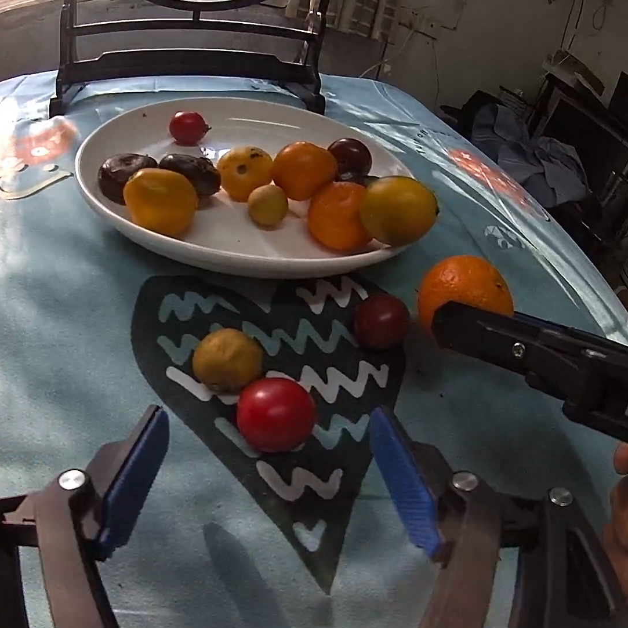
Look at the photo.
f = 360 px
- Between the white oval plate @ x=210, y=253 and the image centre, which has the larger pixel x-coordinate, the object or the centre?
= the centre
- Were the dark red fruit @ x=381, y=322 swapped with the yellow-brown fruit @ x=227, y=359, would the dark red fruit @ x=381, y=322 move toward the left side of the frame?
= yes
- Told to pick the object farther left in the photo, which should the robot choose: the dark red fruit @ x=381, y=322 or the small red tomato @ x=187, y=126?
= the small red tomato
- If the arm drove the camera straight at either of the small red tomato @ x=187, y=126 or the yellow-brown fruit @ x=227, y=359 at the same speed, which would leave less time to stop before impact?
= the yellow-brown fruit
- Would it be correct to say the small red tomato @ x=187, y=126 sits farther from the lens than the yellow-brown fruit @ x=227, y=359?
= yes
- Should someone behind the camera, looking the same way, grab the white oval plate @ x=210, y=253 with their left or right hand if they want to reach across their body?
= right
